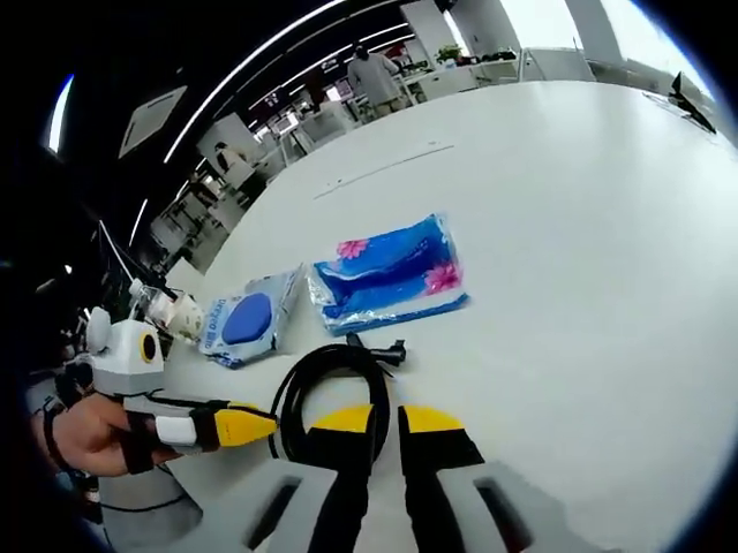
[INFO] range to the blue tissue pack located at (386, 277): 0.210 m
[INFO] breadth of the blue tissue pack located at (386, 277): 0.134 m
[INFO] depth to the blue-printed bag located at (245, 323): 0.282 m
